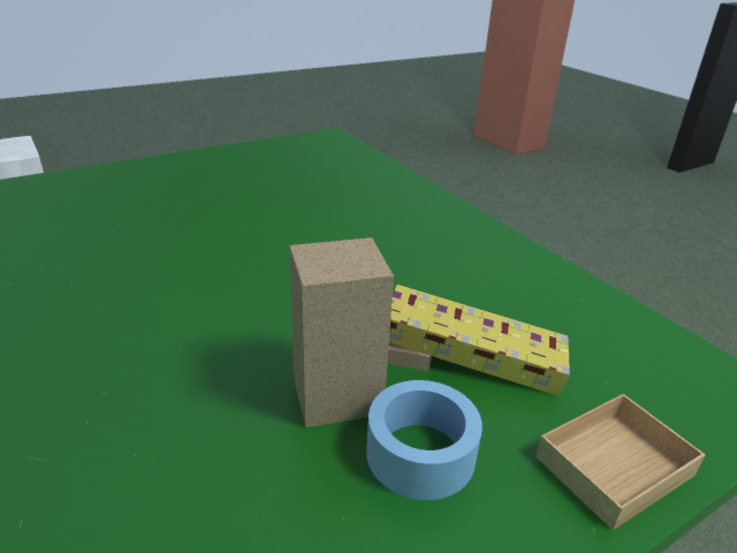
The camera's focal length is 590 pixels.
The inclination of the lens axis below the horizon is 32°.
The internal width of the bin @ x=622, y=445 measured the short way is 8.9 cm.
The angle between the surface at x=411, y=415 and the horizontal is 90°.
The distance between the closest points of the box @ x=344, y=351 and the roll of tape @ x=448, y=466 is 0.9 cm.
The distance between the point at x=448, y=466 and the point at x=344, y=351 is 13.9 cm.
